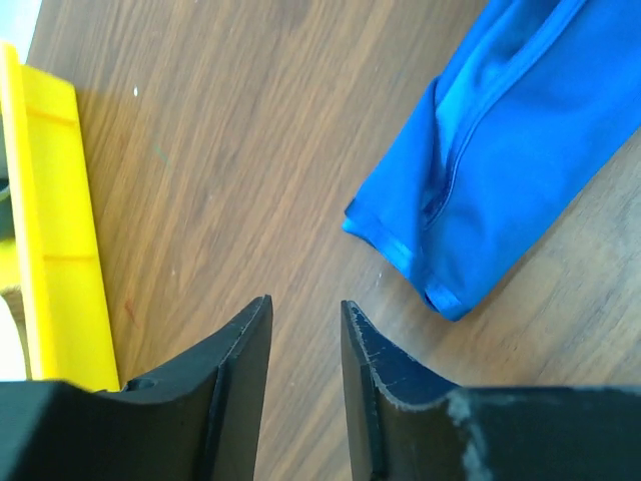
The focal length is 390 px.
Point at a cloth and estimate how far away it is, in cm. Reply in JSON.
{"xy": [533, 104], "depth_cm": 15.1}
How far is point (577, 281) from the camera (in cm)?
16.0
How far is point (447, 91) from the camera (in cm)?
17.3
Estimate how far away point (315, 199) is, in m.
0.23
